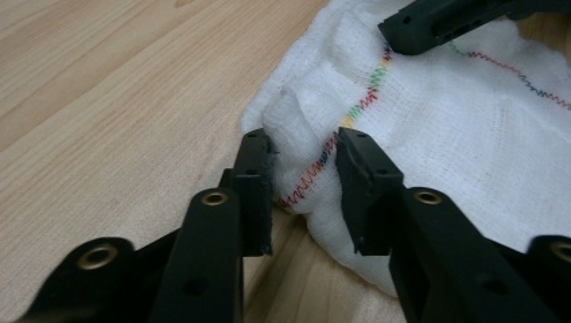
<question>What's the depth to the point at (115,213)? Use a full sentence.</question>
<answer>From the viewpoint of this photo, the point at (115,213) is 10.1 centimetres away.</answer>
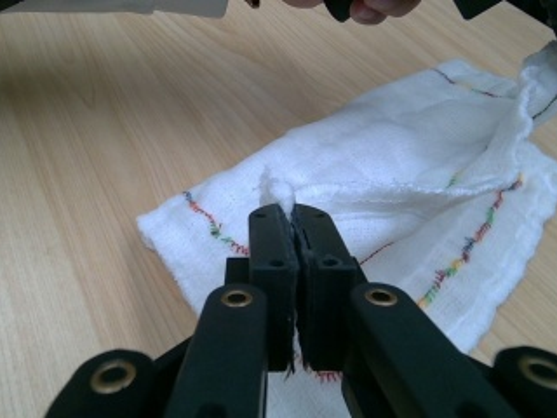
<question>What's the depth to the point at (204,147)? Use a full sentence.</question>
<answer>From the viewpoint of this photo, the point at (204,147) is 22.8 centimetres away.</answer>
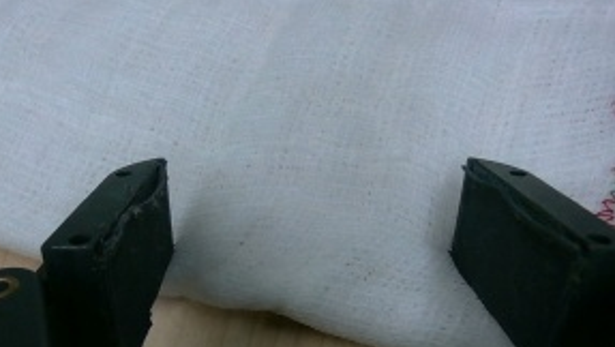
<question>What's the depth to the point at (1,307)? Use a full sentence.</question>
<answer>From the viewpoint of this photo, the point at (1,307) is 5.9 centimetres away.</answer>
